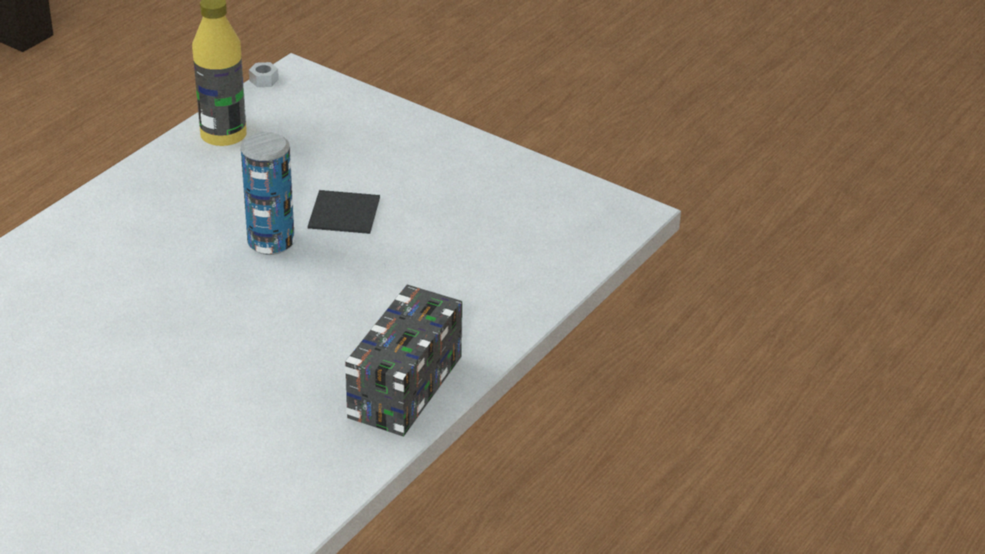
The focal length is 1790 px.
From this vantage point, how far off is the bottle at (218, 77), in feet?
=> 7 ft
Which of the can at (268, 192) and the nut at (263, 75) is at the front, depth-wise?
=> the can
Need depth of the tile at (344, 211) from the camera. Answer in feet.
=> 7 ft
